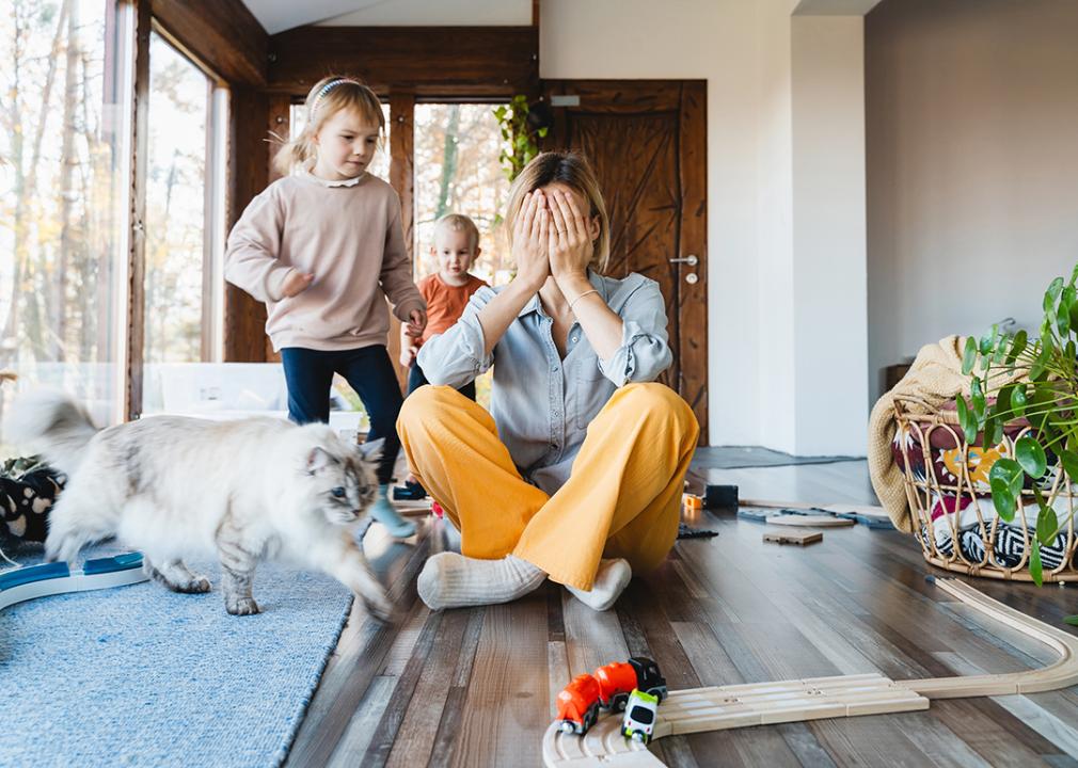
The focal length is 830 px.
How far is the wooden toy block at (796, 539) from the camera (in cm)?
203.3
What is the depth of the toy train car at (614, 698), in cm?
92.4
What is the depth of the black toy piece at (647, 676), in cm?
95.1
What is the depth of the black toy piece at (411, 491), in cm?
282.0
